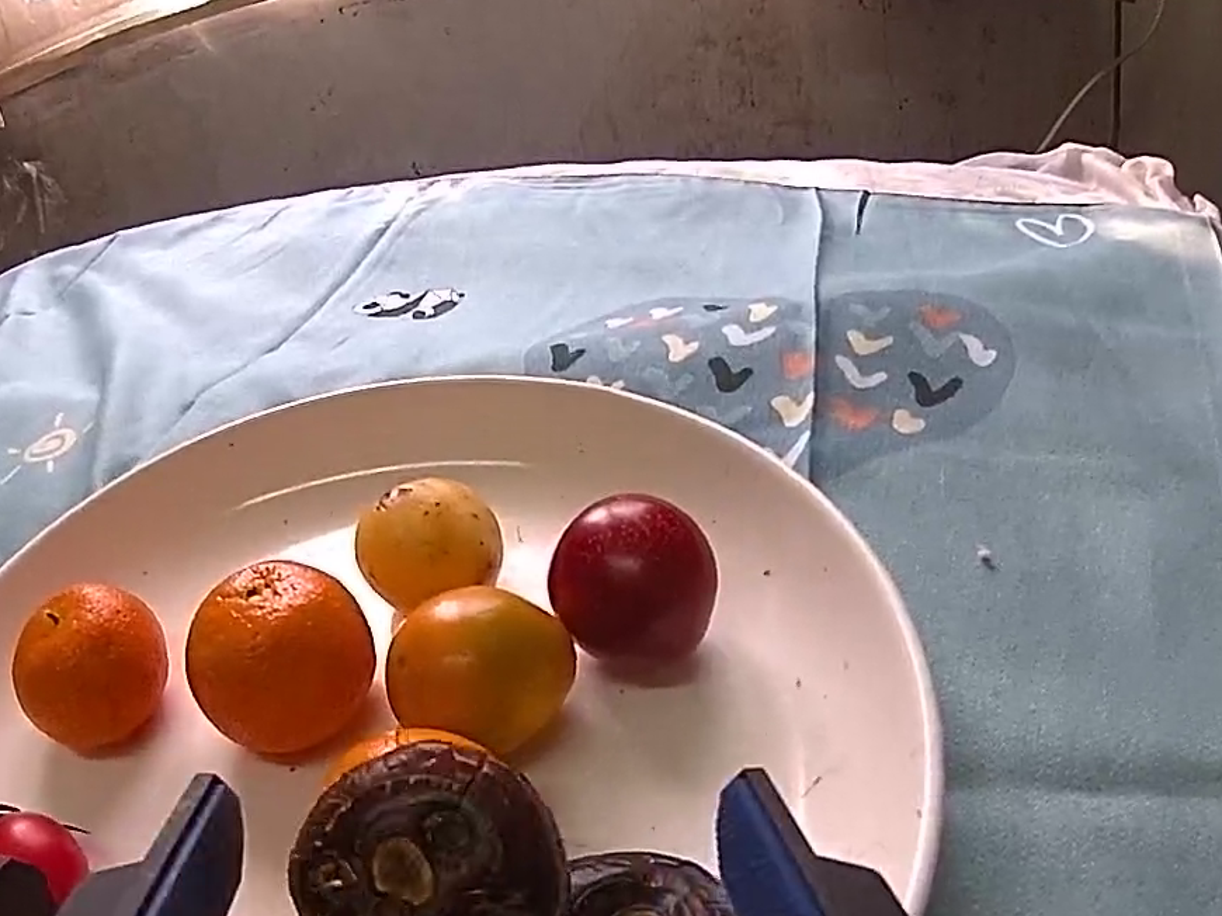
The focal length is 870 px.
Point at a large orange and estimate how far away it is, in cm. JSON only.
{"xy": [274, 641], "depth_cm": 18.9}
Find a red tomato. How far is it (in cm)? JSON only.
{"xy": [24, 838], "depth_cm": 16.4}
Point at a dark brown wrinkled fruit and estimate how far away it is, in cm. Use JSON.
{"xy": [430, 868], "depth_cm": 12.4}
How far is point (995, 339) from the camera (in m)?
0.254
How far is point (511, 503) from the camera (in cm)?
25.2
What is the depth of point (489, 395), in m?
0.265
